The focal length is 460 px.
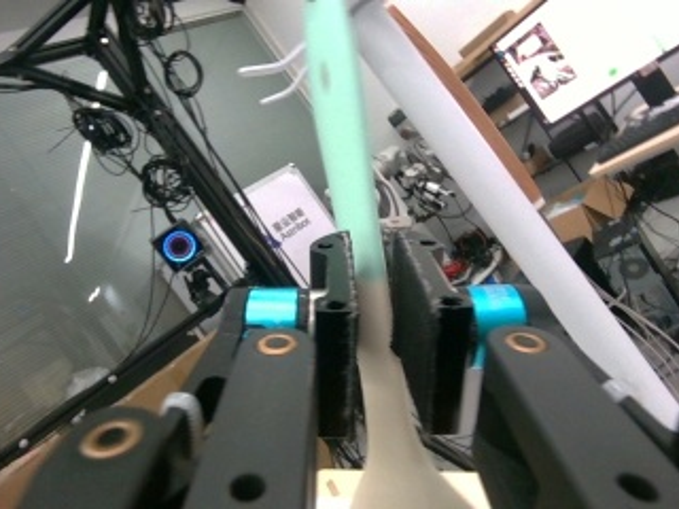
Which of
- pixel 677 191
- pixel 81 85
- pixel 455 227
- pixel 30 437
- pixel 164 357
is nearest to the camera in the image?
pixel 30 437

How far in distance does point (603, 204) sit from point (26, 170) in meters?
3.225

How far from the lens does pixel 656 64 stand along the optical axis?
1.380 metres

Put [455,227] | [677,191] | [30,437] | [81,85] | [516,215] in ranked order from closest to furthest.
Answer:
[516,215]
[30,437]
[81,85]
[677,191]
[455,227]

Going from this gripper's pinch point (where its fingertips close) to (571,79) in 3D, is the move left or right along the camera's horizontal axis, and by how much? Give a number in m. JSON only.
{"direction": "right", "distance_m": 0.762}

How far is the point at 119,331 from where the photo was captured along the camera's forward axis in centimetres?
264.8

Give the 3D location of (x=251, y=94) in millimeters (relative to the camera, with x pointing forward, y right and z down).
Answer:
(3573, -689, -1252)

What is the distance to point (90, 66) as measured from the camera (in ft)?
5.319

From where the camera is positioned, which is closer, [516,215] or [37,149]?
[516,215]

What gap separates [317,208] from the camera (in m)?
2.693

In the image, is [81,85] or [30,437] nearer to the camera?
[30,437]

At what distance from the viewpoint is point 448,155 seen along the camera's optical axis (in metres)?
0.189

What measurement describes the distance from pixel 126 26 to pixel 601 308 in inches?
64.62

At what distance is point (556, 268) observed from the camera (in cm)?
19.1

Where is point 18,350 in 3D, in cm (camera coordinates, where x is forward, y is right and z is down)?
(237.5, -170.4, 51.2)

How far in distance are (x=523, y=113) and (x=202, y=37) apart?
7.959ft

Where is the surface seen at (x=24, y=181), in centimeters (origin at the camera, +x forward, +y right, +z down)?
(262.8, -184.8, -43.0)

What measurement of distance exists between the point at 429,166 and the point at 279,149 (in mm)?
1143

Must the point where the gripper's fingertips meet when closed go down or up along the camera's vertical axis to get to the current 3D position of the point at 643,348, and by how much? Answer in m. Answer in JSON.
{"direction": "down", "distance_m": 0.317}

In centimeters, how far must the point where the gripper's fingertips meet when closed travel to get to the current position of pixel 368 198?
2.1

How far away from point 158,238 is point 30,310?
63.47 inches

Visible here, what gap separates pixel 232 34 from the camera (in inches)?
144.53

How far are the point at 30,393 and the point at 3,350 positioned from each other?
26.5 cm

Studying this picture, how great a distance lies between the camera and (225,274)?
1557mm

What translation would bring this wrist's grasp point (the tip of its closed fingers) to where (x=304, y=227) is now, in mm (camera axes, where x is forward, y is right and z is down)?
(2469, -203, -155)

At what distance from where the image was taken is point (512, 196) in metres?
0.187

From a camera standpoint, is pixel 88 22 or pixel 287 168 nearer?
pixel 88 22
